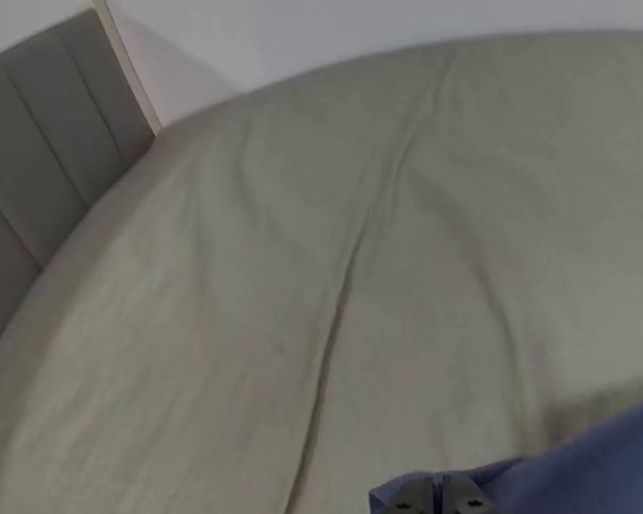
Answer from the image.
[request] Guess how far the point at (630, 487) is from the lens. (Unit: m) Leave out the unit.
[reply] 0.12
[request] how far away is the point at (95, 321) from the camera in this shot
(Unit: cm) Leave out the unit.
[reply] 40
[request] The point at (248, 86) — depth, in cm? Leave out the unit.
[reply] 92
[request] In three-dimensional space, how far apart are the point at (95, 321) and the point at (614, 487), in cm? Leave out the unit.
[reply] 46
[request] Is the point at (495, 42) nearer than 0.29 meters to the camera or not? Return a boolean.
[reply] False
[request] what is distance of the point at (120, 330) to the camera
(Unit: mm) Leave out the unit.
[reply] 364
